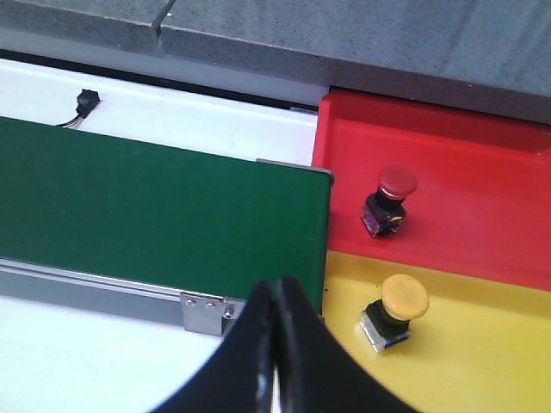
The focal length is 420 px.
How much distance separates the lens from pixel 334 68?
0.516 metres

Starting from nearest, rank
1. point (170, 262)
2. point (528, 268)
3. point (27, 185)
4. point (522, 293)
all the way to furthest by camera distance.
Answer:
point (170, 262), point (27, 185), point (522, 293), point (528, 268)

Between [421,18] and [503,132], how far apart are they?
193 millimetres

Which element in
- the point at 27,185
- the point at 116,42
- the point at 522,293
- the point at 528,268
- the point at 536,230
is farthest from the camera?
the point at 116,42

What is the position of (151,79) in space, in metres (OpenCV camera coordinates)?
(-0.168, -0.162, 0.590)

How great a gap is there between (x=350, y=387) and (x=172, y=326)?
0.342 meters

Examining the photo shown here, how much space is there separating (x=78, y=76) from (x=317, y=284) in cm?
45.1

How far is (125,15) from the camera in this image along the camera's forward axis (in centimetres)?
51.6

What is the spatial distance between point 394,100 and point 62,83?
17.30 inches

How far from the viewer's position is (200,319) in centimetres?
35.6

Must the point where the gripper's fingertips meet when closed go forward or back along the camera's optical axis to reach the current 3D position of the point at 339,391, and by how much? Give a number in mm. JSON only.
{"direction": "back", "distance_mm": 52}

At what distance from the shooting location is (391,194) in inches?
16.07

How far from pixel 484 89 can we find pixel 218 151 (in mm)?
326

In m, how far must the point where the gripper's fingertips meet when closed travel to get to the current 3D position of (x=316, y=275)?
0.235

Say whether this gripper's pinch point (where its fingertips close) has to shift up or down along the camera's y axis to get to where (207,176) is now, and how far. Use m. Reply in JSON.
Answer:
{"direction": "up", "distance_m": 0.051}

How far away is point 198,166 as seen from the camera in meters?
0.409

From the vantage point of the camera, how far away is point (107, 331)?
372mm

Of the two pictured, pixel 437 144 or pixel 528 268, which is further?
pixel 437 144

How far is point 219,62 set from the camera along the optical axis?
1.754ft

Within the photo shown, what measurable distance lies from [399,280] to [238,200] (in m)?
0.155

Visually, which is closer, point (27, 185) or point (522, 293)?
point (27, 185)

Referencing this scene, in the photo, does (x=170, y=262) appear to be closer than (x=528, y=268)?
Yes

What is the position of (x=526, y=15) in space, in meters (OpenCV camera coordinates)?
(0.381, -0.273, 0.641)

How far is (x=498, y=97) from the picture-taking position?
51.3cm

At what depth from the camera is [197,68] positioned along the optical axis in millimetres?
560

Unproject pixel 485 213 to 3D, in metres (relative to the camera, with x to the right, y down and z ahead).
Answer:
(0.247, 0.020, 0.497)

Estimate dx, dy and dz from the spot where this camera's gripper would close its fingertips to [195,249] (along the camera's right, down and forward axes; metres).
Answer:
(-0.067, 0.012, 0.235)
